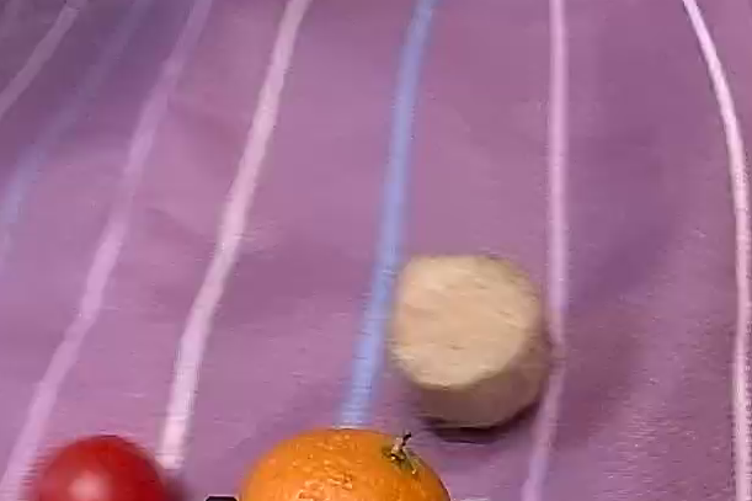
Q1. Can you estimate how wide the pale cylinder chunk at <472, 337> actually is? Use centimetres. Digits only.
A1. 3.1

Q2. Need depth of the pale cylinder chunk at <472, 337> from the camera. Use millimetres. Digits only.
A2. 142

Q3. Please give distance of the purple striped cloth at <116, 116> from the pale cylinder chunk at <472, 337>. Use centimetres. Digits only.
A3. 15.9

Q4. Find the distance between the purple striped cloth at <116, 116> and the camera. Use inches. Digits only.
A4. 9.5

